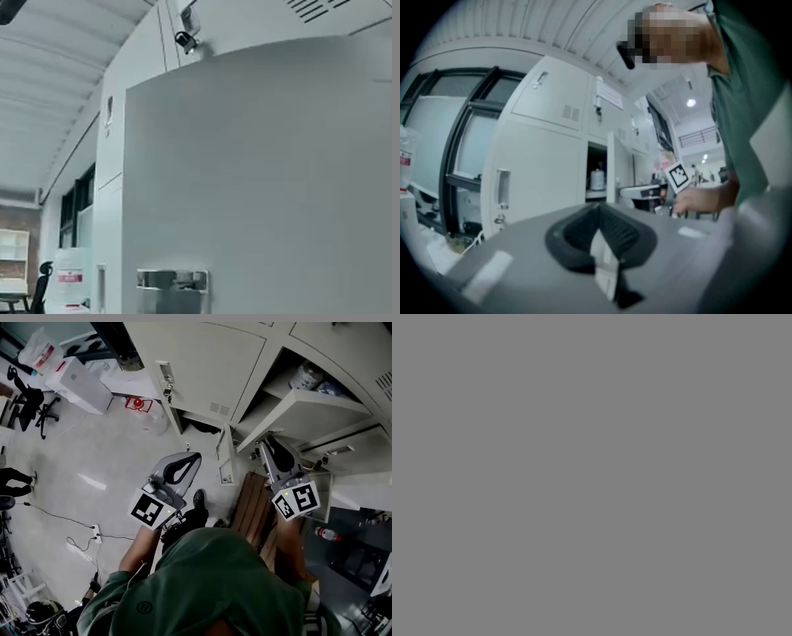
How far from the point at [123, 77] is the point at [31, 281]? Use feet. Answer in JSON.

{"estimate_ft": 14.8}

Work out how much farther the point at [84, 65] lies from the camera than the point at [123, 77] does. Use feet. Answer in JSON.

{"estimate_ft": 3.8}

Tell me the distance between the camera and the point at [23, 215]. Use feet. Answer in JSON.

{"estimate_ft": 10.3}

Between the point at [10, 141] and the point at [23, 209], what's the distance? Use feet. Answer in JSON.

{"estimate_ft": 6.9}

What's the camera depth reading for the point at [88, 155]? Use feet. Answer in JSON.

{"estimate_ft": 7.9}

Work out which of the point at [31, 281] and the point at [10, 141] is closer to the camera. Answer in JSON.

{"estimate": "point at [10, 141]"}

Tell me if the point at [23, 209] is beyond 7 ft from the camera. Answer in JSON.

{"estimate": true}

